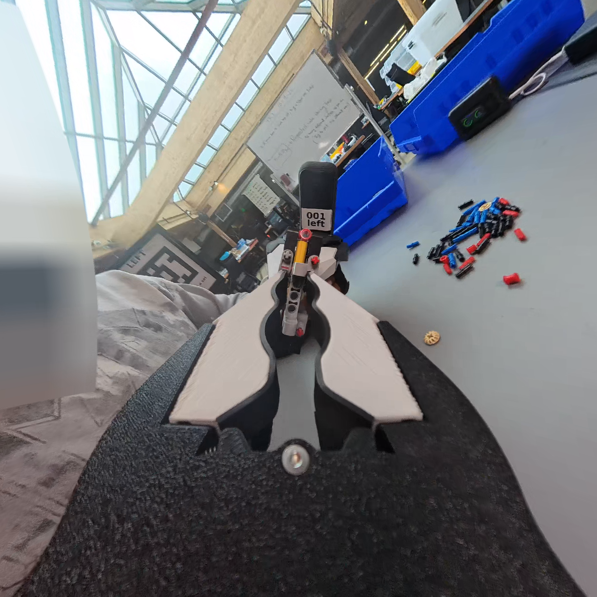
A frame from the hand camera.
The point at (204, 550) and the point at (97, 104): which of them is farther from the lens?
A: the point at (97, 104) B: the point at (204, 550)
A
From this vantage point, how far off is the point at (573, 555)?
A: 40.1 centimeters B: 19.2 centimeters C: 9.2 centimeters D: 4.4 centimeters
C
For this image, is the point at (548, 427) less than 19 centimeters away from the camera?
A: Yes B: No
A
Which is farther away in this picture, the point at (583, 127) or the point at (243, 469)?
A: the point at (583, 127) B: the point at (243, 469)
A
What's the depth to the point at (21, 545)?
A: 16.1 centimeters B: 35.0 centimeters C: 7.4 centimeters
A
